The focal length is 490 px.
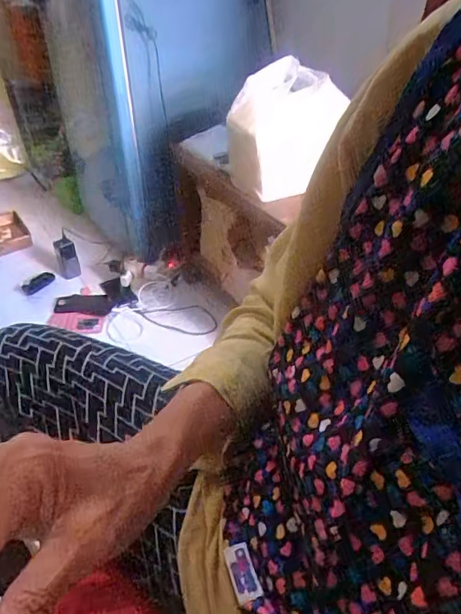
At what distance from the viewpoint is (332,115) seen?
1.113 m

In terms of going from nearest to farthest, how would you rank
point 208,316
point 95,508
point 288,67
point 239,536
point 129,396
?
1. point 95,508
2. point 239,536
3. point 129,396
4. point 288,67
5. point 208,316

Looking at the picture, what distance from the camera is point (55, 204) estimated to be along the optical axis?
2.279 m

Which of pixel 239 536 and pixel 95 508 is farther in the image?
pixel 239 536

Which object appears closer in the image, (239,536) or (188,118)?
(239,536)

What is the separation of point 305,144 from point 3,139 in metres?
1.506

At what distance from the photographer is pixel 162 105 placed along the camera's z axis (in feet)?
4.568

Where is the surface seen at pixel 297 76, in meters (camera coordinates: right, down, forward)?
(0.141, -0.486, 1.025)

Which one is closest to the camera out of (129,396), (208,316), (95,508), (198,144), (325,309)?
(95,508)

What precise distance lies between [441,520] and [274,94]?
0.952 m

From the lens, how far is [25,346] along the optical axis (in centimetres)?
51.8

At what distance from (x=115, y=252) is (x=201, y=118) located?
58.2 centimetres

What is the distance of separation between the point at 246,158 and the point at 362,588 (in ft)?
3.214

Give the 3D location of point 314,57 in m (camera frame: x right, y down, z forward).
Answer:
(0.194, -0.576, 1.124)

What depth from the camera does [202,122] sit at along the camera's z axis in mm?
1621

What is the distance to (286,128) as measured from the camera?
1.032m

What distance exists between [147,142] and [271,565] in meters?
1.415

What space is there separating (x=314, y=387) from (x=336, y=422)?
0.027 metres

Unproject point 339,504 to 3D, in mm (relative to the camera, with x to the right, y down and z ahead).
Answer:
(47, 85, 210)

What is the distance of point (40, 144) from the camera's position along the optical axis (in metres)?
2.069

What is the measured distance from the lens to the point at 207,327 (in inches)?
58.21

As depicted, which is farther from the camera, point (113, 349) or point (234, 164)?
point (234, 164)

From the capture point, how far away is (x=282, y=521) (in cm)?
28.5
